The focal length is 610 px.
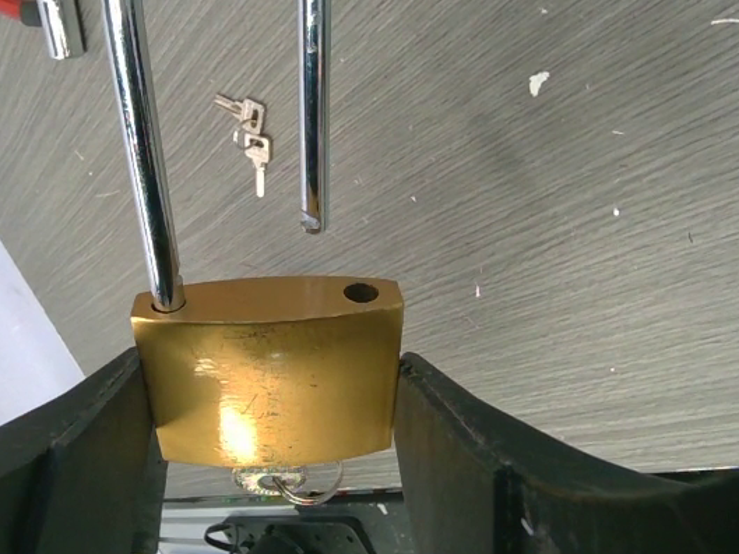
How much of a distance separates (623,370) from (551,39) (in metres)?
0.151

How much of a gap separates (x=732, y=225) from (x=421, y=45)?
145 millimetres

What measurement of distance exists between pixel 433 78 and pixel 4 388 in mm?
635

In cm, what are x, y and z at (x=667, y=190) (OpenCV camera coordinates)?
(11.5, -3.4, 25.5)

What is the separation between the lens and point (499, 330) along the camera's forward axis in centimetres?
32.4

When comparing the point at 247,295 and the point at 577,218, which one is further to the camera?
the point at 577,218

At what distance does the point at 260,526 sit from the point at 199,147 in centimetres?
35.0

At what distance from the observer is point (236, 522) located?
1.859 feet

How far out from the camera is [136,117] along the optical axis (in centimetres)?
9.7

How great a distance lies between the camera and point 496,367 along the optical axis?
1.101 ft

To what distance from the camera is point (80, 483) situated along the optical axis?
0.088m

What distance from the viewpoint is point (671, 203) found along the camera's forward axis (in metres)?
0.256

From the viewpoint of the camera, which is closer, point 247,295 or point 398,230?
point 247,295

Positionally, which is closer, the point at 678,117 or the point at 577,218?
the point at 678,117

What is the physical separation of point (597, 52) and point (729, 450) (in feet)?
0.594

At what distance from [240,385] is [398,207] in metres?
0.210

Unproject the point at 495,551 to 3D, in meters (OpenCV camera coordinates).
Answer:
(0.016, 0.036, 0.081)

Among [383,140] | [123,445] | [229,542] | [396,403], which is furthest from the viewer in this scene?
[229,542]

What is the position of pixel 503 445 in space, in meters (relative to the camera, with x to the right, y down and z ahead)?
(0.019, 0.024, 0.090)

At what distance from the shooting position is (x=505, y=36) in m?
0.261

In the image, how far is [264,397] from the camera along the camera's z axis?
0.429 feet

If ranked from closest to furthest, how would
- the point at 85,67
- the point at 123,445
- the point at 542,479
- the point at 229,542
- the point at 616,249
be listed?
the point at 542,479 → the point at 123,445 → the point at 616,249 → the point at 85,67 → the point at 229,542

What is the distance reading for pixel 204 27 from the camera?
1.124ft
